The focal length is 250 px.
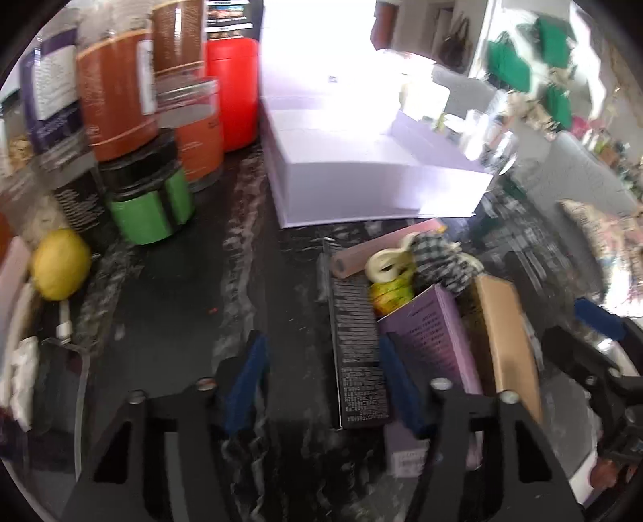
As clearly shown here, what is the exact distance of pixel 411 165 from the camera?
176 millimetres

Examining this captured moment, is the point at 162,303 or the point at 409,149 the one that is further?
the point at 409,149

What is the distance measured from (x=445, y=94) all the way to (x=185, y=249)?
1.917ft

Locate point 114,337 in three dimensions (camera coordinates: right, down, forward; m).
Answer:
(-0.138, 0.044, 0.118)

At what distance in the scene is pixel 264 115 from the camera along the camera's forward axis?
253 millimetres

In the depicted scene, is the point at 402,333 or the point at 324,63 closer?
the point at 402,333

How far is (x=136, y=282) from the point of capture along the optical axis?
0.146m

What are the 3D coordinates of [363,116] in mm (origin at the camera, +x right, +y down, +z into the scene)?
(69, -246, 331)

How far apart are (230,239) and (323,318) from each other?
95 mm

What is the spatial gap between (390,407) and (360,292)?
6.6 cm

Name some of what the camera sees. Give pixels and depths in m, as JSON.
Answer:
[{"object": "purple box", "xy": [425, 333], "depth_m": 0.108}, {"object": "gold box", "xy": [510, 345], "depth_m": 0.099}, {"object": "long black box", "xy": [357, 353], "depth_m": 0.120}]

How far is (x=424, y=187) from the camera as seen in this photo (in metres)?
0.199

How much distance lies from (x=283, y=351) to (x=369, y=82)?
0.412 metres

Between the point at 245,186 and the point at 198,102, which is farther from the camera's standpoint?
the point at 245,186

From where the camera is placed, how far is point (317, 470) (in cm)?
9.4

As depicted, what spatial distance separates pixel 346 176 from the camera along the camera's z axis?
17.3cm

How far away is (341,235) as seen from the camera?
0.198m

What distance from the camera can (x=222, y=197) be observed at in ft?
0.701
